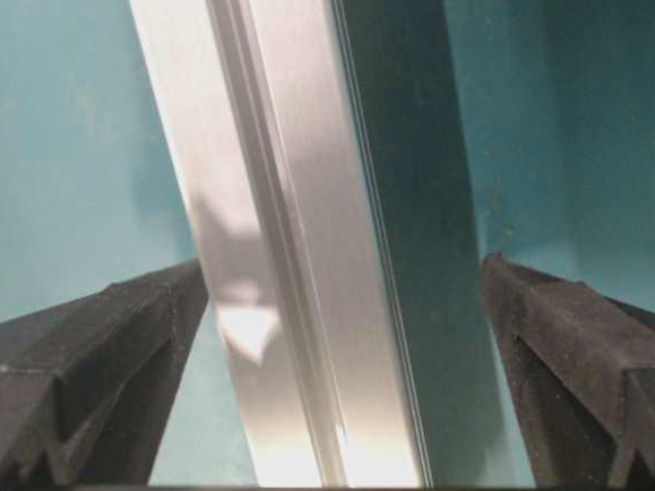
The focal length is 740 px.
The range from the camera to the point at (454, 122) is 16.1 cm.
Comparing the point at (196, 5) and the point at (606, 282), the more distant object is the point at (606, 282).
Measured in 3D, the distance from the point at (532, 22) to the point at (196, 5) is 7.7 cm.
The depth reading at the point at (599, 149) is 16.4 cm.
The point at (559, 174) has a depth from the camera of 16.7 cm.
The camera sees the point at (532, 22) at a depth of 15.8 cm.
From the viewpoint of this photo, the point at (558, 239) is 17.2 cm away.
